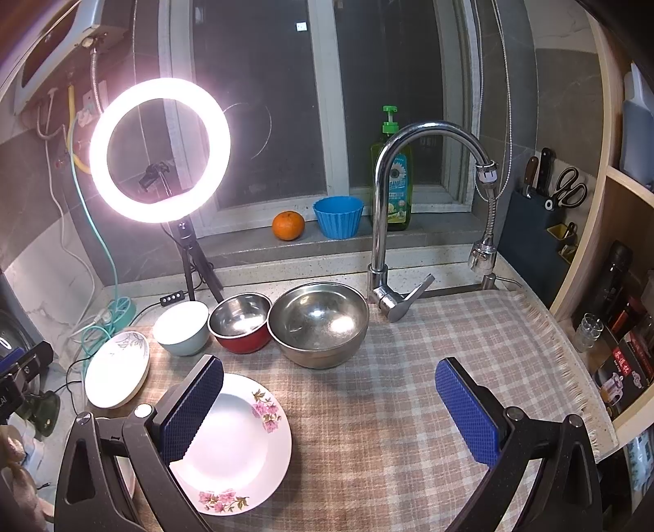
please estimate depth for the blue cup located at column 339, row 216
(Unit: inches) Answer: The blue cup located at column 339, row 216 sits about 19.9 inches away.
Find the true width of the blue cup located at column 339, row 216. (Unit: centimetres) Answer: Looks like 9.3 centimetres.
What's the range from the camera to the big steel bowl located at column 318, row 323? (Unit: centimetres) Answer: Depth: 39.3 centimetres.
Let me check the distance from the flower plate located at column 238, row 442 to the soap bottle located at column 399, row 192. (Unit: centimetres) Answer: Just about 53.8 centimetres.
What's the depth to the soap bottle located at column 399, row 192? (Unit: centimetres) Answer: Roughly 50.1 centimetres from the viewpoint.
